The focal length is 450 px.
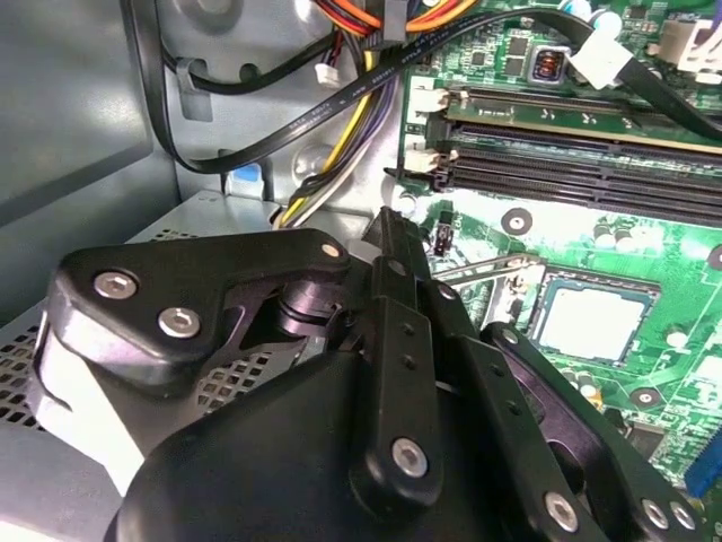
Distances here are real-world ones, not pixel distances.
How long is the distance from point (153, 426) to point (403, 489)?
37mm

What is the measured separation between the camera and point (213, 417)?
0.209ft

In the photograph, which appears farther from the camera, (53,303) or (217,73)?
(217,73)

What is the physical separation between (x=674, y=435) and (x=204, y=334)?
0.765 ft

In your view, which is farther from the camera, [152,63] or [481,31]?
[481,31]

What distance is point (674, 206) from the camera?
15.4 cm

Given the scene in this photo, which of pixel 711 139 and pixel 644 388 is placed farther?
pixel 644 388

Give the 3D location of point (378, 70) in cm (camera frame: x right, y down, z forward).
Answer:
(0.7, -6.5, 14.7)

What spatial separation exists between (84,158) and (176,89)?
2.10 inches

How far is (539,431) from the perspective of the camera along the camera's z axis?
8.1 cm

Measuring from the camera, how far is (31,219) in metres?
0.147

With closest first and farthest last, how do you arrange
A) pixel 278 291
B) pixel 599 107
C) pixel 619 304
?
pixel 278 291 < pixel 599 107 < pixel 619 304

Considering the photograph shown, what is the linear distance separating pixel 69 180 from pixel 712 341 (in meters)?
0.257

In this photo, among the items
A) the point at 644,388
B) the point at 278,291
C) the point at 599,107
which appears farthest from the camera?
the point at 644,388

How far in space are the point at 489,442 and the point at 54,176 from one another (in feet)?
0.525

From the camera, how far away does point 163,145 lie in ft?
0.441

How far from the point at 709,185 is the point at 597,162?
0.117 ft

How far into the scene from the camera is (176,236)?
0.177 meters

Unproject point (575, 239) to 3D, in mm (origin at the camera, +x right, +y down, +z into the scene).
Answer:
(85, -11, 174)

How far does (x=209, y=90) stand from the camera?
0.188 m

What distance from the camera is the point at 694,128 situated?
117 mm

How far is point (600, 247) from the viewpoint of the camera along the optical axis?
0.168m

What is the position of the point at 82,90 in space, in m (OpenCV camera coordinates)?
(-0.097, -0.063, 0.156)
